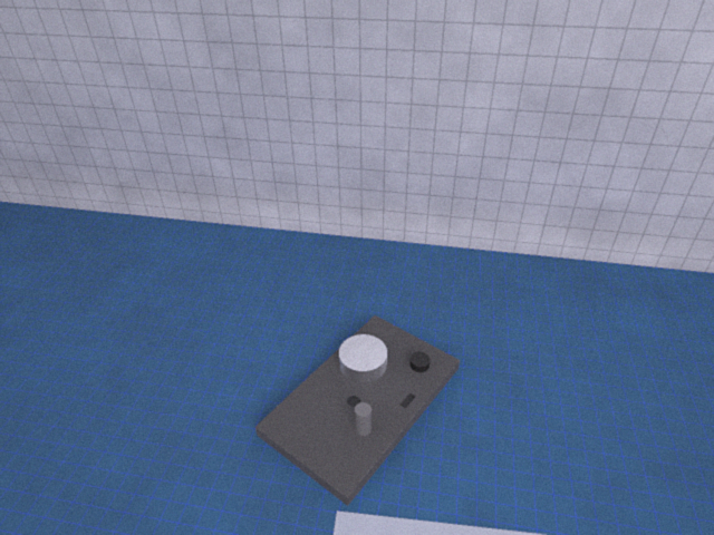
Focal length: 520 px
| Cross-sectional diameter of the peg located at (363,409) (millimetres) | 12 |
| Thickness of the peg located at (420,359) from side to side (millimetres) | 17 |
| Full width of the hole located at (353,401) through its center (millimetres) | 10 |
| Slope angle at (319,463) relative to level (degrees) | 0 |
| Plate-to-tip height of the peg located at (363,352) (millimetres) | 15 |
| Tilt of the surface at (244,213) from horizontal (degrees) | 90 |
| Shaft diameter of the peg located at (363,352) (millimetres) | 40 |
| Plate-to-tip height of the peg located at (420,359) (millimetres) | 7 |
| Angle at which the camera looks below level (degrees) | 39 |
